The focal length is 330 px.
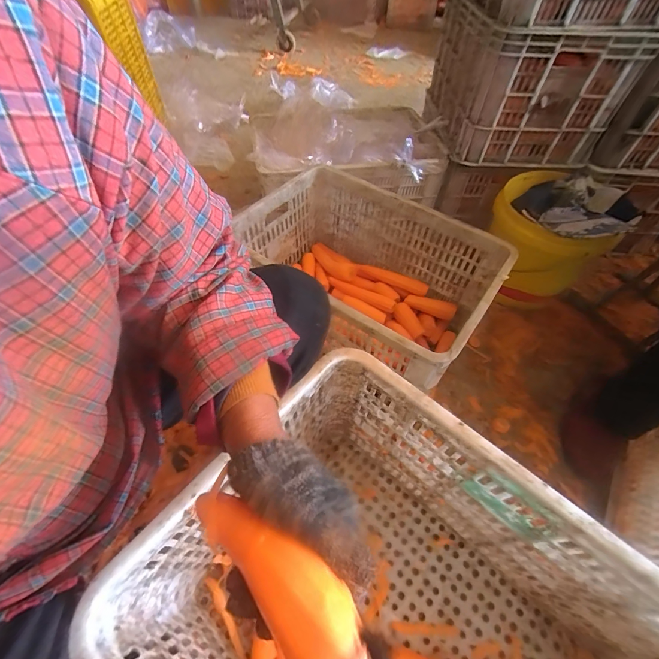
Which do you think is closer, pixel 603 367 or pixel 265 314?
pixel 265 314

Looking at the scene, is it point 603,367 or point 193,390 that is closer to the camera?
point 193,390

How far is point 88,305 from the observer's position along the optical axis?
19.5cm

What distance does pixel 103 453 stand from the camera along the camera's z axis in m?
0.30

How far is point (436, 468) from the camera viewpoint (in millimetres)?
511

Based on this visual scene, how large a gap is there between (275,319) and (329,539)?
0.18 m

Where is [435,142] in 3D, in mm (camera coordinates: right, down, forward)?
(278, -488, 873)

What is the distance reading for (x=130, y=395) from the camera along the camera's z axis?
0.35m

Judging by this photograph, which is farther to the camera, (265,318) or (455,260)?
(455,260)

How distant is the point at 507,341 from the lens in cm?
83.9

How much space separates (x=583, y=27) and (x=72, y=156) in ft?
2.54

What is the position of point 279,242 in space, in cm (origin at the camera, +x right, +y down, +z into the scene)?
(-12.4, -21.4, 82.6)

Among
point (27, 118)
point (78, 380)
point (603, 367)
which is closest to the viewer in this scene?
point (27, 118)

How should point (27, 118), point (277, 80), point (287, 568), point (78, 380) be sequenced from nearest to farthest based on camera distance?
point (27, 118) → point (287, 568) → point (78, 380) → point (277, 80)

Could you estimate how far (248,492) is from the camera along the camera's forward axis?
0.726 feet

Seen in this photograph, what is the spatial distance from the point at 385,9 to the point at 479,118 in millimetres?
2034

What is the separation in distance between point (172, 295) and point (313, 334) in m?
0.16

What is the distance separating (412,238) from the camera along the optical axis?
771mm

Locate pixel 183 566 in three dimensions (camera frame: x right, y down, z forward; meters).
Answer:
(-0.202, 0.327, 0.461)

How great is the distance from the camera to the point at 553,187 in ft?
2.34

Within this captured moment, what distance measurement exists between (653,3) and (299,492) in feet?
3.01

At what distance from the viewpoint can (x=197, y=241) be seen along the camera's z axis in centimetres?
27.1

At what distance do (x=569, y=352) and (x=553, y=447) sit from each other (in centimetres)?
24.8
